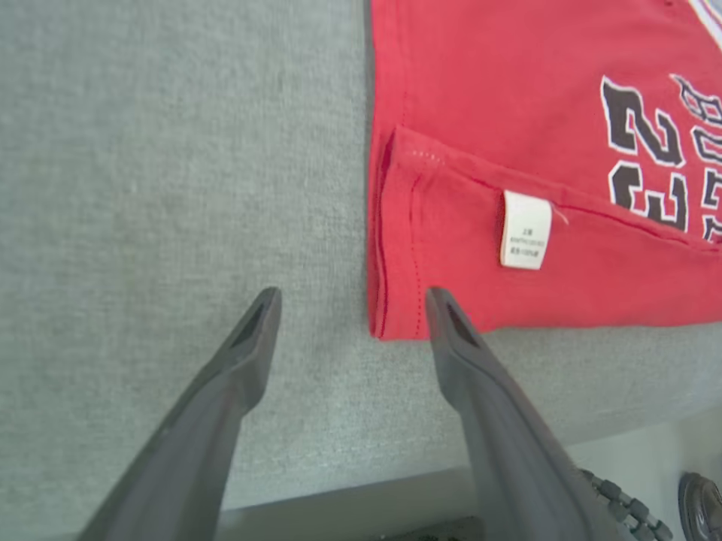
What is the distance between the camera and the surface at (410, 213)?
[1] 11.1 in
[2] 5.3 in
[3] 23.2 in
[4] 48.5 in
[2]

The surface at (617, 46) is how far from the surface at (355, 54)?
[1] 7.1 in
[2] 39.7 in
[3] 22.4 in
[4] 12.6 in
[1]

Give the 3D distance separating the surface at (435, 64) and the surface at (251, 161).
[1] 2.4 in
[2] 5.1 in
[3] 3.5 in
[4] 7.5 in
[3]

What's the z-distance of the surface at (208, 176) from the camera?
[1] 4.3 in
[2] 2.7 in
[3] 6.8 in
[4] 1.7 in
[1]

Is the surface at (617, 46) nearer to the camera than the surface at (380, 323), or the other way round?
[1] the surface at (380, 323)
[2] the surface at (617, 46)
[1]

